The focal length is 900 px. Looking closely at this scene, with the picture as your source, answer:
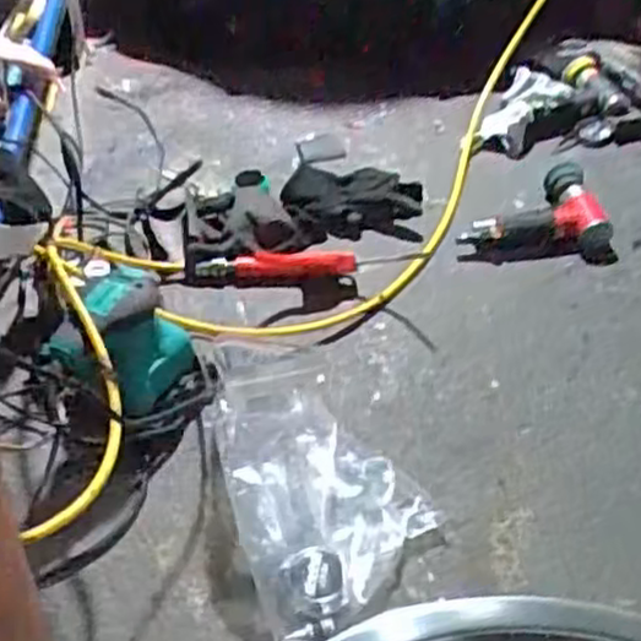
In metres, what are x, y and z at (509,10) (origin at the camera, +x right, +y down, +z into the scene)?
(0.265, -0.435, 1.302)

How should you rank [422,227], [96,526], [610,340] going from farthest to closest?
[422,227] → [610,340] → [96,526]

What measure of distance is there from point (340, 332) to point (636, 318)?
13.10 inches

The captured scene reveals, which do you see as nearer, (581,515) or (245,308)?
(581,515)

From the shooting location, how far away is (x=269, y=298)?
1.028 meters

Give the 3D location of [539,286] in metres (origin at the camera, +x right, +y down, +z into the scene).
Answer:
(0.253, -0.039, 1.054)

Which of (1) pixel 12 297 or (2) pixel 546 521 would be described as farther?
(1) pixel 12 297

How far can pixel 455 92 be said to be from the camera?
133.0cm

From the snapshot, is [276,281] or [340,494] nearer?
[340,494]

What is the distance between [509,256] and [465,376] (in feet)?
0.645

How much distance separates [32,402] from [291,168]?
19.75 inches

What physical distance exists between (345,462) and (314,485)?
1.48 inches

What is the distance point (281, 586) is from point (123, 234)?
1.678ft

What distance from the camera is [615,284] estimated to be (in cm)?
105.8

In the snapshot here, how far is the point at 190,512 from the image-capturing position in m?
0.813

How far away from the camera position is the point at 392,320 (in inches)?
39.58

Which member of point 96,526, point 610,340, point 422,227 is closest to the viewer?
point 96,526

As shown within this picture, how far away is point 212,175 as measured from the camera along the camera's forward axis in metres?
1.150

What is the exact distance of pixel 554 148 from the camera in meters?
1.242

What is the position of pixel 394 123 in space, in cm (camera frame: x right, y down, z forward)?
(10.0, -27.0, 125.3)

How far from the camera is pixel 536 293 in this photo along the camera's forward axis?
1.048 metres

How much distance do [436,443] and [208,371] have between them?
24.0 centimetres

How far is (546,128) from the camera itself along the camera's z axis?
1.251 metres
